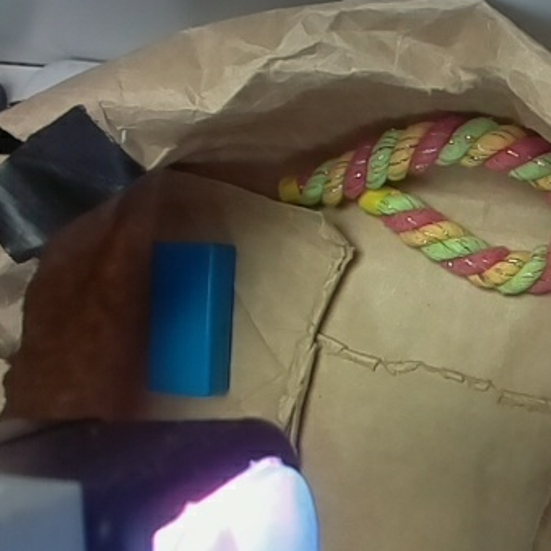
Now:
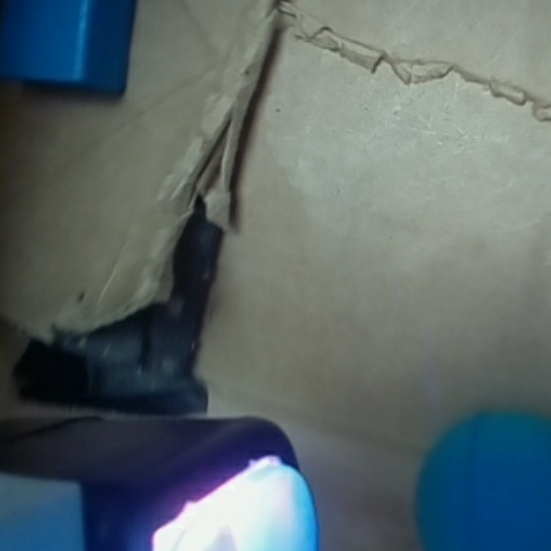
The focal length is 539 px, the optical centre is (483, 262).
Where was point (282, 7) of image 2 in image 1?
[318, 338]
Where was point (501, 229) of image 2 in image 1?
[457, 456]
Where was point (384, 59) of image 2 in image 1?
[379, 362]
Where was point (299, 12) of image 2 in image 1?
[328, 339]
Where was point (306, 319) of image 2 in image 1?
[344, 519]
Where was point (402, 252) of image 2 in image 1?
[399, 474]
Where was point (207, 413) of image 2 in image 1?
out of view
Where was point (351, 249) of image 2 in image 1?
[369, 475]
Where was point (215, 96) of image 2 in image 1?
[284, 397]
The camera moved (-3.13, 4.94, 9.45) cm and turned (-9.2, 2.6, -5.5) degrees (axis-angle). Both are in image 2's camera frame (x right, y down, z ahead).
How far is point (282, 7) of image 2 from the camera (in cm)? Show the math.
Same point in image 1: (318, 338)
Lens distortion: too large to triangulate
Estimated depth ≈ 12.6 cm
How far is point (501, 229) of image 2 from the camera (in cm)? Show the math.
Same point in image 1: (457, 456)
Lens distortion: small
Without the rotation = (457, 456) rotated by (9.2, -2.6, 5.5) degrees = (420, 359)
Parallax in y = 359 − 229 = 130 px
Pixels from centre = 359 − 262 = 97 px
Depth = (focal length × move down − pixels from centre × move ahead) ÷ parallax = (539 × 4.94 − 97 × 9.45) ÷ 130 = (2662.66 − 916.65) ÷ 130 = 1746.01 ÷ 130 = 13.4 cm
